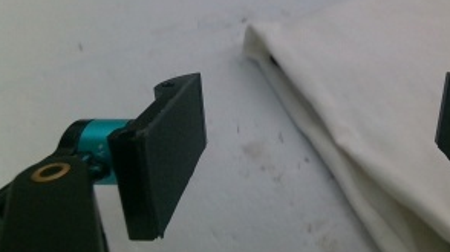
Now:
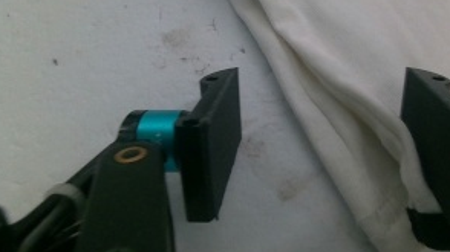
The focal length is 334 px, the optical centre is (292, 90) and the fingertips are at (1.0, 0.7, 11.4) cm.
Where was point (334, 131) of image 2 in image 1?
[392, 231]
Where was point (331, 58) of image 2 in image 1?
[386, 167]
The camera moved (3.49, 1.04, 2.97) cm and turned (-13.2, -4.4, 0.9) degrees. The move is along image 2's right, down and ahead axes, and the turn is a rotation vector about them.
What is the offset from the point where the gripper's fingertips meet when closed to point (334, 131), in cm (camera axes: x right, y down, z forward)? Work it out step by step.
Same point in image 1: (392, 231)
Lens distortion: small
Corrected for the turn = (392, 231) rotated by (13.2, 4.4, -0.9) degrees = (415, 148)
Parallax in x = 415 - 334 = 81 px
Pixels from centre = 415 - 292 = 123 px
Depth = (focal length * move right - pixels from centre * move ahead) / parallax = (334 * 3.49 - 123 * 2.97) / 81 = (1165.66 - 365.31) / 81 = 800.35 / 81 = 9.9 cm
Right of the camera = (x - centre x) * depth / focal length = (334 - 292) * 9.9 / 334 = 1.2 cm
Down from the camera = (y - centre y) * depth / focal length = (131 - 90) * 9.9 / 334 = 1.2 cm
Offset = (right, down, depth) - fingertips = (1.2, 1.2, 9.9) - (1.0, 0.7, 11.4) = (0.2, 0.5, -1.5) cm
Between the fingers? yes
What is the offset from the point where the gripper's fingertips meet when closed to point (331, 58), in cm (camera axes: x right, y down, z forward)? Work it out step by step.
Same point in image 1: (386, 167)
Lens distortion: small
Corrected for the turn = (386, 167) rotated by (13.2, 4.4, -0.9) degrees = (412, 88)
Parallax in x = 412 - 331 = 81 px
Pixels from centre = 412 - 292 = 120 px
Depth = (focal length * move right - pixels from centre * move ahead) / parallax = (334 * 3.49 - 120 * 2.97) / 81 = (1165.66 - 356.4) / 81 = 809.26 / 81 = 10.0 cm
Right of the camera = (x - centre x) * depth / focal length = (331 - 292) * 10.0 / 334 = 1.2 cm
Down from the camera = (y - centre y) * depth / focal length = (58 - 90) * 10.0 / 334 = -1.0 cm
Offset = (right, down, depth) - fingertips = (1.2, -1.0, 10.0) - (1.0, 0.7, 11.4) = (0.2, -1.7, -1.4) cm
Between the fingers? no
